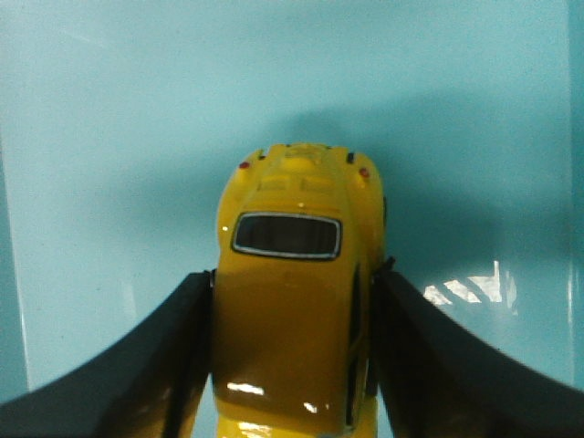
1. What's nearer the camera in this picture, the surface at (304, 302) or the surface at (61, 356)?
the surface at (304, 302)
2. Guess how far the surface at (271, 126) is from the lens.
170 mm
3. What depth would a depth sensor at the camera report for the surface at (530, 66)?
153 mm
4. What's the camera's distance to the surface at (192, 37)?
172 mm
